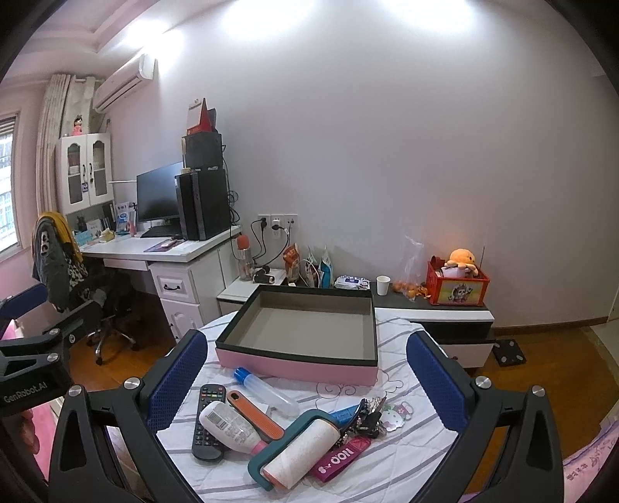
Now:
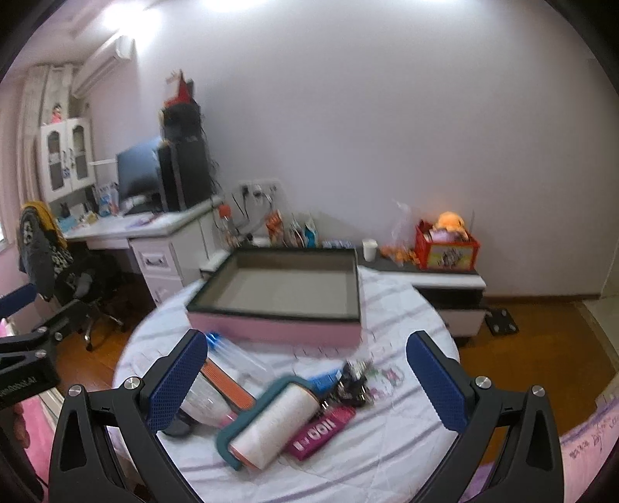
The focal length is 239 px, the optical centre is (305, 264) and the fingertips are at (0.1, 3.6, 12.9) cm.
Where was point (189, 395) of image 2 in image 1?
[221, 424]
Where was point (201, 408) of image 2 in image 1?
[234, 436]
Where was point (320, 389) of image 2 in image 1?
[341, 422]
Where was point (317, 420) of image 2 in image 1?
[338, 448]
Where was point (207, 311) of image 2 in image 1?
[235, 349]
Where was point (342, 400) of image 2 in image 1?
[359, 431]
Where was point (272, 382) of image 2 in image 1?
[298, 416]
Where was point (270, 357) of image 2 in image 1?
[295, 393]
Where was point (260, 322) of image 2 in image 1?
[285, 360]
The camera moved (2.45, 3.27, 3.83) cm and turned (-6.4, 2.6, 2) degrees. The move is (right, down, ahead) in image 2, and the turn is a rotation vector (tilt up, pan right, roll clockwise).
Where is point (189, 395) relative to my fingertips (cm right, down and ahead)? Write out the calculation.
Match in image 1: (221, 424)
Lens distortion: too large to triangulate
Depth ≈ 21.7 cm
Right of the camera ≈ -13.1 cm
Down from the camera ≈ 14.7 cm
Offset = (right, down, depth) - fingertips = (-13.1, 14.7, 21.7) - (0.1, 3.6, 12.9) = (-13.2, 11.1, 8.8) cm
Is that point where the fingertips would close? no
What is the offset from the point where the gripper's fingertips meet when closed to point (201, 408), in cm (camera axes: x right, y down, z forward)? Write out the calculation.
Match in image 1: (234, 436)
Lens distortion: too large to triangulate
Depth ≈ 21.2 cm
Right of the camera ≈ -11.5 cm
Down from the camera ≈ 15.9 cm
Offset = (right, down, depth) - fingertips = (-11.5, 15.9, 21.2) - (0.1, 3.6, 12.9) = (-11.6, 12.3, 8.3) cm
Is that point where the fingertips would close? no
